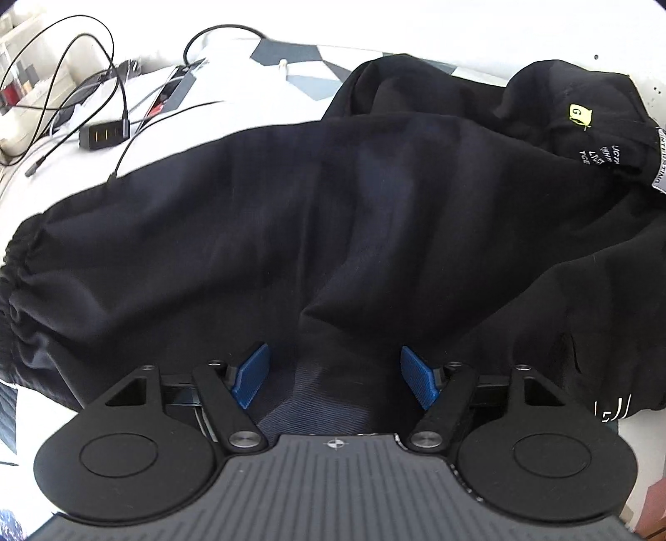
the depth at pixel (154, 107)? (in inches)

11.9 in

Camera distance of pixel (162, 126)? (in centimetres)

27.2 cm

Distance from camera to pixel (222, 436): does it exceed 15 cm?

No

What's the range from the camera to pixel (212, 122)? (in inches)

10.5 in

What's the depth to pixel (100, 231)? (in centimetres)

16.9 cm

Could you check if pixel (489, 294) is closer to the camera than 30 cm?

Yes

